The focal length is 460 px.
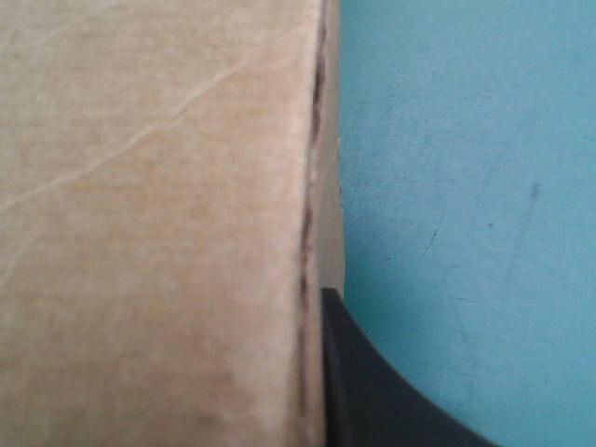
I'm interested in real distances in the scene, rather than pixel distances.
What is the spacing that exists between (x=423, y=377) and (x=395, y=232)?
0.098 metres

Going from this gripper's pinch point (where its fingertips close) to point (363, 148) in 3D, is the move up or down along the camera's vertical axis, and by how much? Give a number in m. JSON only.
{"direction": "up", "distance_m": 0.071}

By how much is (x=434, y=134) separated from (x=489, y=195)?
0.056 metres

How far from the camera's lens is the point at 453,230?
31.9 centimetres

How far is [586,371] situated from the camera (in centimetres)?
29.2

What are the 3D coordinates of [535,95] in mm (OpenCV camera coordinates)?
(165, -73, 320)

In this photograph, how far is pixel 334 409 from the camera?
0.244 ft

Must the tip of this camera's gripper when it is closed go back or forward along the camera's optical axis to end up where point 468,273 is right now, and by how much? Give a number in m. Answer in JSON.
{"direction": "forward", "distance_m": 0.191}

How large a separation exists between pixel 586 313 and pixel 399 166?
152mm

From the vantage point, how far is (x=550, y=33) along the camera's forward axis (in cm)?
32.3

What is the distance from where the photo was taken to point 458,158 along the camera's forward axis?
325 millimetres

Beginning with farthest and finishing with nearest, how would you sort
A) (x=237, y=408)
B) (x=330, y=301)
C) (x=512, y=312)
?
(x=512, y=312) > (x=330, y=301) > (x=237, y=408)

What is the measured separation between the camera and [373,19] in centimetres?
34.9

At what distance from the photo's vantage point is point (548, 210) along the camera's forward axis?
30.9 cm

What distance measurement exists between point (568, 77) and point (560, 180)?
0.072 m

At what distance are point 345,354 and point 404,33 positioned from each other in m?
0.307

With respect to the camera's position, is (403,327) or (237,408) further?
(403,327)

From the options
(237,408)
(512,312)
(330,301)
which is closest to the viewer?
(237,408)

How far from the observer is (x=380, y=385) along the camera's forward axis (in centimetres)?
7.6

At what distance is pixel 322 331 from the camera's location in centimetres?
9.6

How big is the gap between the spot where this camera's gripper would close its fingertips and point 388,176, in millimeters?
226

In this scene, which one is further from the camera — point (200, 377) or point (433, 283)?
point (433, 283)

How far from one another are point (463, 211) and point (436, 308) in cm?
6.9

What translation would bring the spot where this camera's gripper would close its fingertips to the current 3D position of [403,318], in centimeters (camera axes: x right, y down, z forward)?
(7.2, 4.8, 19.5)

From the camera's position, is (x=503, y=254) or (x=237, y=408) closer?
(x=237, y=408)

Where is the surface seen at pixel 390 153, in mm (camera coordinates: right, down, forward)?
(68, -35, 334)

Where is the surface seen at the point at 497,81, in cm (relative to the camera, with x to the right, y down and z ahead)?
(14.1, -8.5, 32.6)
